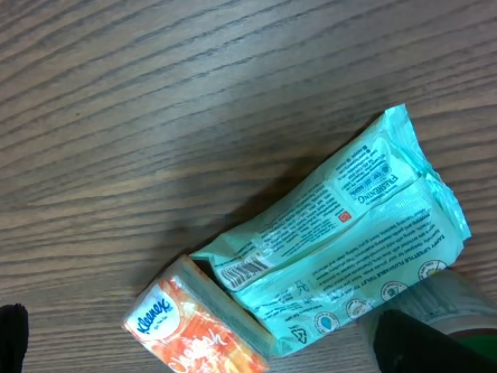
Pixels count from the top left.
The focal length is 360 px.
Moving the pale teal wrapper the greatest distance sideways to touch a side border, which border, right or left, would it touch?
Left.
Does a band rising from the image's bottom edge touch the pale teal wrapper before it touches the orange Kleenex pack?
No.
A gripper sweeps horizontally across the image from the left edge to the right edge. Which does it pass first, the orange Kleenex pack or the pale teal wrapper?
The orange Kleenex pack.
